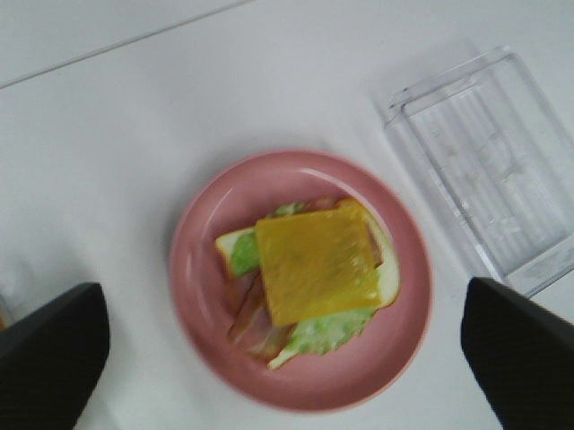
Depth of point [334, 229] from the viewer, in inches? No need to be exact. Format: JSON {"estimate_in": 13}
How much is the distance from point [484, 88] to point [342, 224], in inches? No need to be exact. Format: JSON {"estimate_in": 9}
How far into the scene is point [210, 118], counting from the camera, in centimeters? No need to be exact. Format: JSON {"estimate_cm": 38}
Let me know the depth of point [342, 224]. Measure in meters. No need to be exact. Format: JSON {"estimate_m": 0.34}
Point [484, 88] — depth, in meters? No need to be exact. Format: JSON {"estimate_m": 0.44}
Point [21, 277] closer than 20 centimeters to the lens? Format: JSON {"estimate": false}
